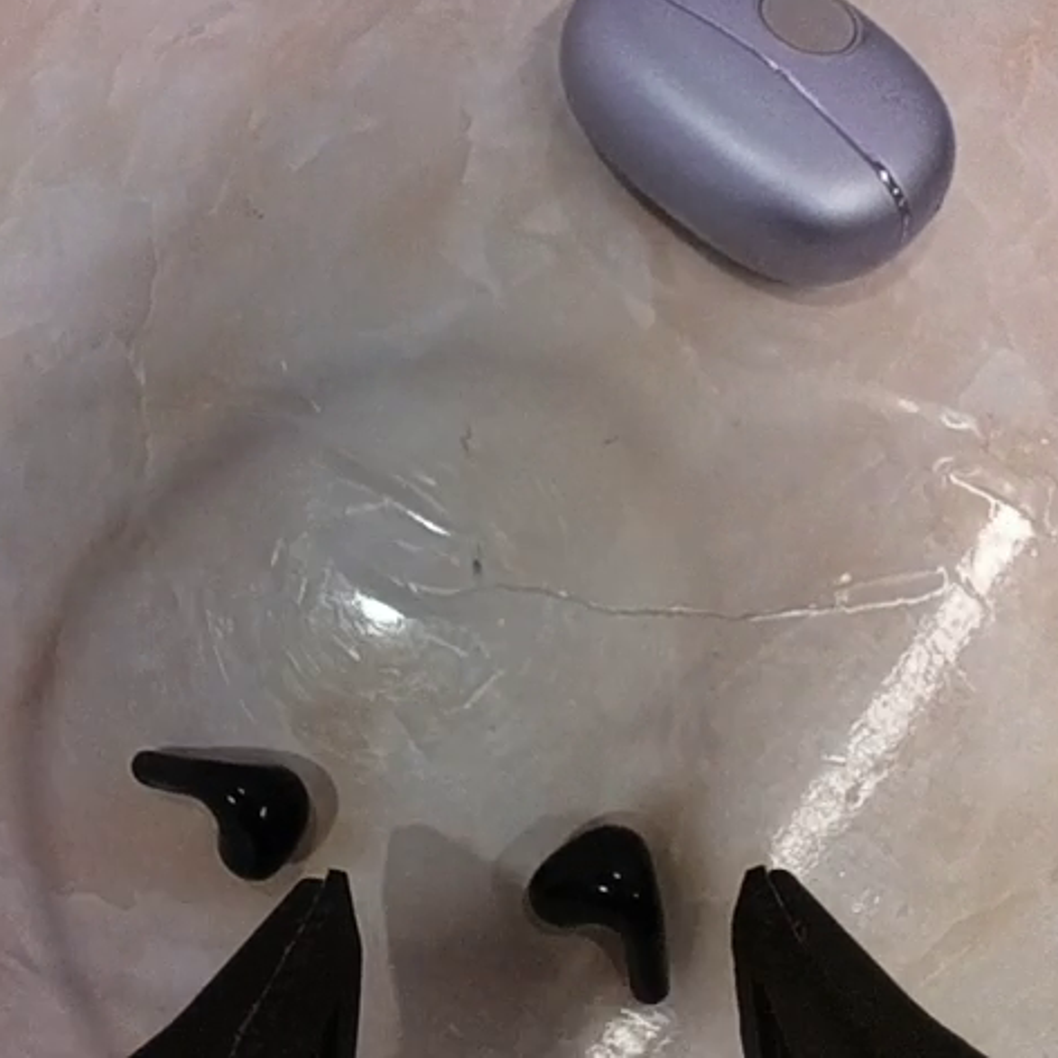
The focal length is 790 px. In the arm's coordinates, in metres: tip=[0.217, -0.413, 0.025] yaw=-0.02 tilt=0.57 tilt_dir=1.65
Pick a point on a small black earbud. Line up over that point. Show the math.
Small black earbud: at (599, 879)
Where the gripper would land: (548, 881)
Error right in the image ≈ 0.008 m
Error up in the image ≈ 0.000 m
Image right, in the arm's axes = (cos(yaw), sin(yaw)) = (cos(-0.02), sin(-0.02)) = (1.000, -0.020)
Image up, in the arm's axes = (-sin(yaw), cos(yaw)) = (0.020, 1.000)
Move = error right × image right + error up × image up = 0.008 × (1.000, -0.020) + 0.000 × (0.020, 1.000) = (0.008, 0.000) m
Target = tip + move = (0.217, -0.413) + (0.008, 0.000) = (0.225, -0.413) m
Length of the move = √(0.008² + 0.000²) = 0.008 m
Lined up before moving (within 0.02 m)? 0.008 < 0.02, so yes
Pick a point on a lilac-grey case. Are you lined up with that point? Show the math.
Lilac-grey case: at (803, 155)
Where the gripper would land: (548, 881)
Error right in the image ≈ 0.038 m
Error up in the image ≈ 0.098 m
Image right, in the arm's axes = (cos(yaw), sin(yaw)) = (cos(-0.02), sin(-0.02)) = (1.000, -0.020)
Image up, in the arm's axes = (-sin(yaw), cos(yaw)) = (0.020, 1.000)
Move = error right × image right + error up × image up = 0.038 × (1.000, -0.020) + 0.098 × (0.020, 1.000) = (0.040, 0.097) m
Target = tip + move = (0.217, -0.413) + (0.040, 0.097) = (0.257, -0.316) m
Length of the move = √(0.040² + 0.097²) = 0.105 m
Lined up (within 0.02 m)? 0.105 ≥ 0.02, so no
